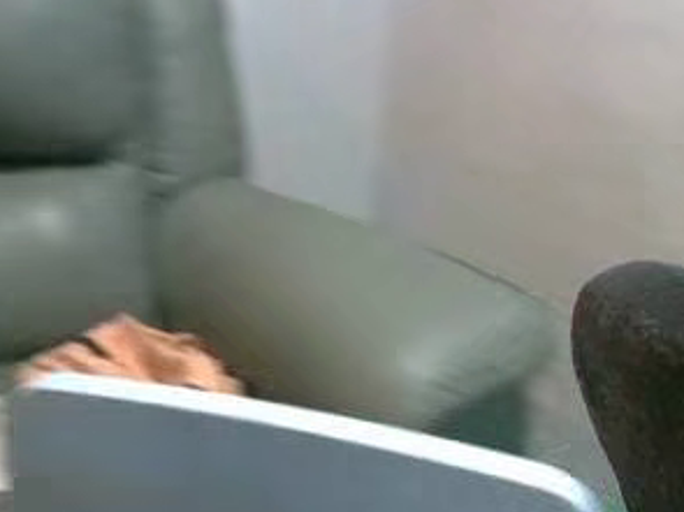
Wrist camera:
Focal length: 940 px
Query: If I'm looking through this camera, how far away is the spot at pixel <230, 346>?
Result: Somewhere near 97.3 centimeters.
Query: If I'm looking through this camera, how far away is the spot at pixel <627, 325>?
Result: Somewhere near 9.4 centimeters.
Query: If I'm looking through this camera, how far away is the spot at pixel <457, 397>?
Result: Somewhere near 84.6 centimeters.
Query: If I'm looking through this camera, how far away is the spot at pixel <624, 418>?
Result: Somewhere near 9.5 centimeters.
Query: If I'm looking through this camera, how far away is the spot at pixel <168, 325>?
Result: Somewhere near 109.7 centimeters.
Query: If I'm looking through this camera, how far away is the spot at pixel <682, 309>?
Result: Somewhere near 8.9 centimeters.
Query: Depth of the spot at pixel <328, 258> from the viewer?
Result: Close to 97.3 centimeters.
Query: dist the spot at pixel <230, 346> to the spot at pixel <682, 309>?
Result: Best guess: 90.0 centimeters.
